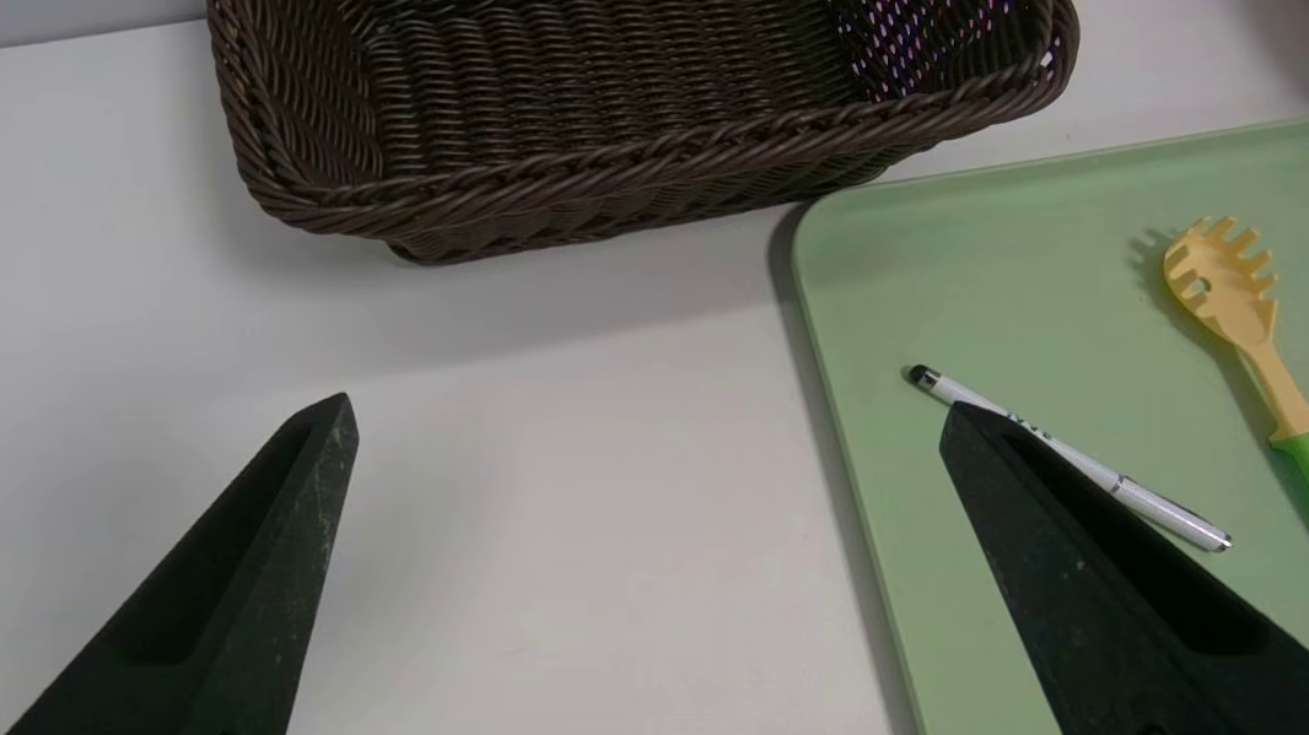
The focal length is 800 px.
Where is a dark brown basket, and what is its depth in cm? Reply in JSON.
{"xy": [464, 130], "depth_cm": 36.9}
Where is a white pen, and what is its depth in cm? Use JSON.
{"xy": [1201, 535], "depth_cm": 31.5}
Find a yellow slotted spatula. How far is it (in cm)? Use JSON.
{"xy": [1217, 280], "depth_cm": 34.3}
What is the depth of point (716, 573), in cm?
32.0
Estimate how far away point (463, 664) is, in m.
0.311
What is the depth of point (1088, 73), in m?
0.396
